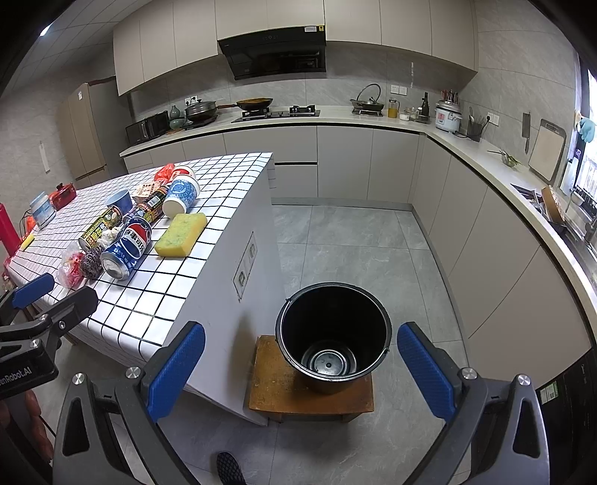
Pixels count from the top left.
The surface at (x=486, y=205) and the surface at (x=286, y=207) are 163 cm apart.
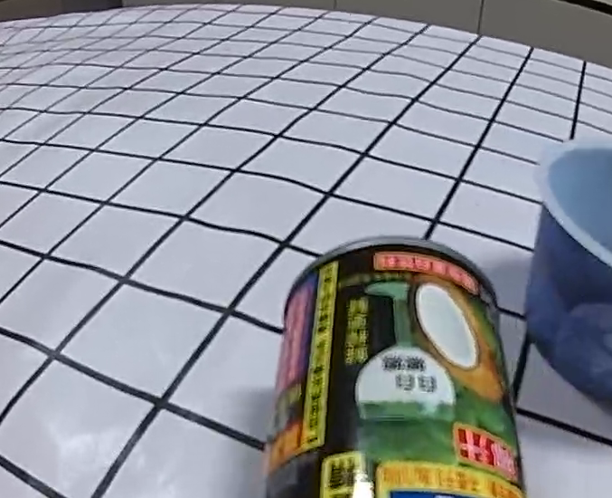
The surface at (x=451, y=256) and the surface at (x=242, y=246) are 10 cm apart.
